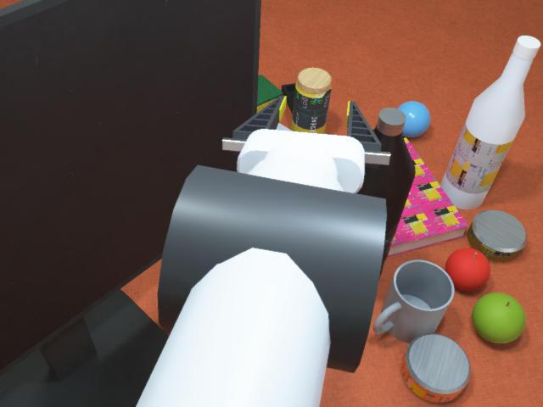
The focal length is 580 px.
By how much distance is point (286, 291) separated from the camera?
0.807 feet

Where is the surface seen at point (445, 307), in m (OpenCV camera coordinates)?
(0.223, 0.133, 0.739)

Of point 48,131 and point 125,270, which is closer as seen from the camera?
point 48,131

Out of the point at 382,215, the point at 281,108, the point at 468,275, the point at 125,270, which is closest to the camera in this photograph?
the point at 382,215

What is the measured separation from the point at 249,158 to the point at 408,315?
0.431 metres

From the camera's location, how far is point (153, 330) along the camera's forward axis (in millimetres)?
782

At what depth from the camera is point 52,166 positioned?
0.503 m

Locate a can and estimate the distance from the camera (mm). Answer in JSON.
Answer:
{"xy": [435, 367], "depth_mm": 740}

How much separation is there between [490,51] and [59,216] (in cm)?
107.1

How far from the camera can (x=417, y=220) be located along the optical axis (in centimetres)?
91.2

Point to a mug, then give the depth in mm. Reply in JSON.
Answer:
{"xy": [419, 292], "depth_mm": 834}

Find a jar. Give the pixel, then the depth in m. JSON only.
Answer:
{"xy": [311, 101], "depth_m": 0.976}

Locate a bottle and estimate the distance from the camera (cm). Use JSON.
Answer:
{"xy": [489, 131], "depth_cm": 84.1}

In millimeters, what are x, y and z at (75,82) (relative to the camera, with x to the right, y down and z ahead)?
(-161, -99, 471)

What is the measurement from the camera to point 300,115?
1008mm

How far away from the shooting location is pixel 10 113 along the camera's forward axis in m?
0.441

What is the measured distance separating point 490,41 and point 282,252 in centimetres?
122.2

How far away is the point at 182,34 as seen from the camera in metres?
0.532

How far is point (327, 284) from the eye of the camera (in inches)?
10.15

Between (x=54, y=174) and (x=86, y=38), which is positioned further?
(x=54, y=174)

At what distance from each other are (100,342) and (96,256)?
197 mm
